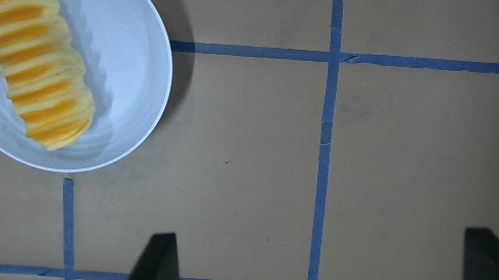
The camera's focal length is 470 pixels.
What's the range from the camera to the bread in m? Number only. 0.401
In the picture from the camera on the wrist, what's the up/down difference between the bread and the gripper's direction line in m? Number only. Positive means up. 0.031
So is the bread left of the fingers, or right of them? left
